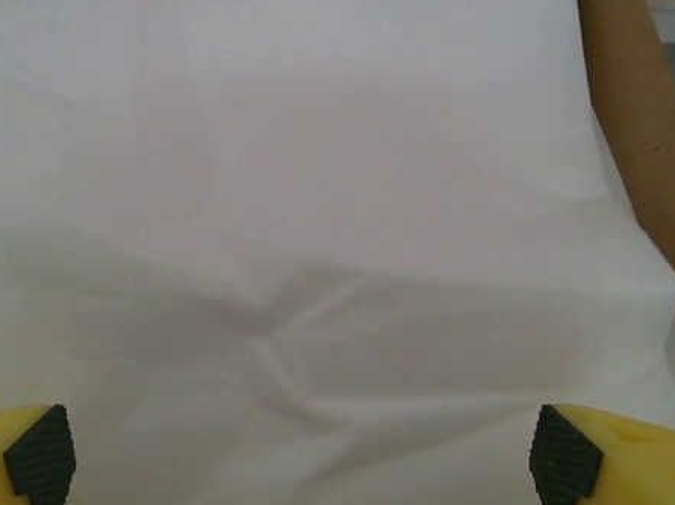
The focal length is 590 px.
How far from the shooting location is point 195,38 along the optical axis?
125mm

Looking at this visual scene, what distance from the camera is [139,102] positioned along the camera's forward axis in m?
0.117

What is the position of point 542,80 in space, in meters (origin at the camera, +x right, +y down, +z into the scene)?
(0.046, -0.039, 0.133)

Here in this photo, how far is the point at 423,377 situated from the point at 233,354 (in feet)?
0.112

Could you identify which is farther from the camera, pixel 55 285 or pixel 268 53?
pixel 268 53

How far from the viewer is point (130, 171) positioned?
111mm

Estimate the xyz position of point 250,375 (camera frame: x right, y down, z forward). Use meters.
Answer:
(-0.016, 0.022, 0.106)

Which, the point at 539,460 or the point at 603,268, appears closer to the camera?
the point at 539,460

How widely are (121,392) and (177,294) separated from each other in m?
0.019

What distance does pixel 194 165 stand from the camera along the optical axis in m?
0.115

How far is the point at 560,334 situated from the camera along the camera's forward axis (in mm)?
115

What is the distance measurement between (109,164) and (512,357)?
8.4 cm

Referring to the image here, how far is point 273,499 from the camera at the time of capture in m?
0.102

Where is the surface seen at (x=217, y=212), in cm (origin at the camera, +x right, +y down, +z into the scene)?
(-2.3, -0.8, 11.2)

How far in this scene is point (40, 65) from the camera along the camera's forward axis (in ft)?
0.373

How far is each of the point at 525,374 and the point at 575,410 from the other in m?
0.022

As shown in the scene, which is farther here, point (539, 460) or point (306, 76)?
point (306, 76)

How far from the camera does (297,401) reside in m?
0.106

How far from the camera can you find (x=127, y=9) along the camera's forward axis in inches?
4.87

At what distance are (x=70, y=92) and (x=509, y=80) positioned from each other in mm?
94

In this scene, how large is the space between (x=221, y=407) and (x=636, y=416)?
75mm
